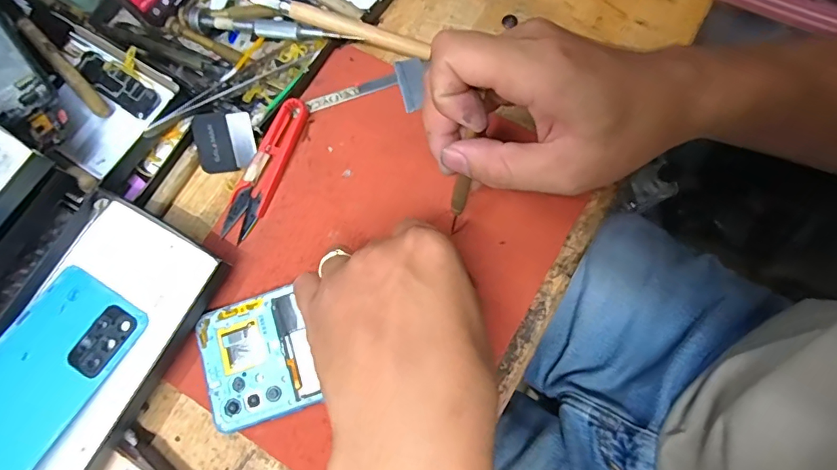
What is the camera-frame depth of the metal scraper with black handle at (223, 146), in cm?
32.0
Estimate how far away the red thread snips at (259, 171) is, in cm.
31.2
